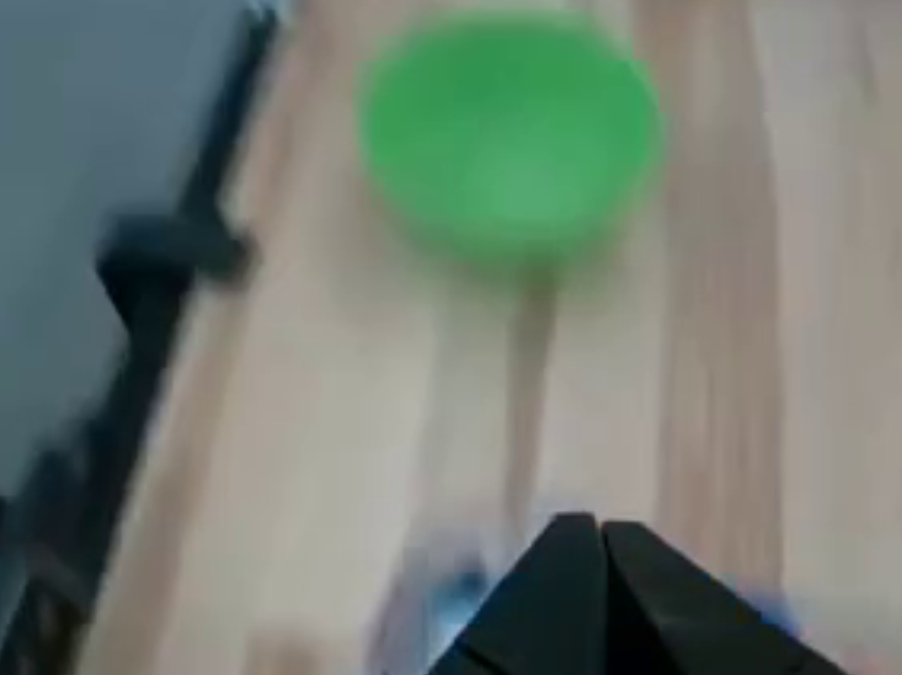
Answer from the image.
### How wide does the hand have to open to take the bowl at (506,126)?
[A] 0.082 metres [B] 0.117 metres
[B]

### I want to know how far the bowl at (506,126) is from the camera.
[A] 0.757 metres [B] 0.452 metres [C] 0.270 metres
[B]

